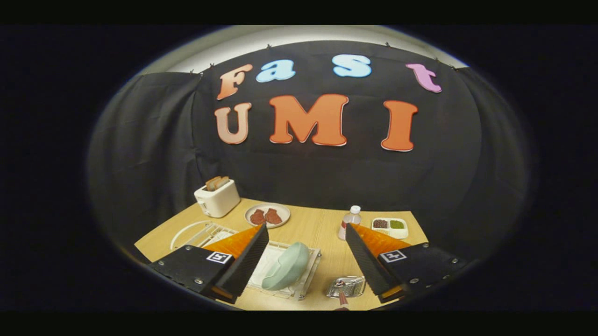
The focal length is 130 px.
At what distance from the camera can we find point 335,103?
1.515ft

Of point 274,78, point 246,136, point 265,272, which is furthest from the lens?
point 246,136

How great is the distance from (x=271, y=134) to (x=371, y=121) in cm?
47.1

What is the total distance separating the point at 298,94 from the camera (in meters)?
0.49

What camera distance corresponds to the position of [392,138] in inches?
17.18

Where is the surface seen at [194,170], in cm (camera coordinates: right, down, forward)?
(-65.2, -11.9, 66.8)

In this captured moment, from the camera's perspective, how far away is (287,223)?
560 mm

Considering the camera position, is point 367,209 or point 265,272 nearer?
point 265,272

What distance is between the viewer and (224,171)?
78.8 centimetres

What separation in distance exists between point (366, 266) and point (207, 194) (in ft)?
1.87

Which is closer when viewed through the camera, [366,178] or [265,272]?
[265,272]

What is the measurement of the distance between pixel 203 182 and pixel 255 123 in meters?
0.53

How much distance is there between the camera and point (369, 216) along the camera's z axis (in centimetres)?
55.0

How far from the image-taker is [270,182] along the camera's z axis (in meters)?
0.72

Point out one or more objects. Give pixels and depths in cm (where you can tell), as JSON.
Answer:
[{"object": "dish rack", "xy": [303, 280]}, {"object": "pale green plate", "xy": [286, 266]}, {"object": "wooden table", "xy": [322, 229], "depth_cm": 52.3}, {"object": "metal basket", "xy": [345, 286]}]

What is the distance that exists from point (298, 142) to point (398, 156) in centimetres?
48.4

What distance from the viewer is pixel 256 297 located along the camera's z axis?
0.841 ft

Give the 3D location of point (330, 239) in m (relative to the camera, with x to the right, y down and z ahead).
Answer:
(0.141, 0.200, 0.471)
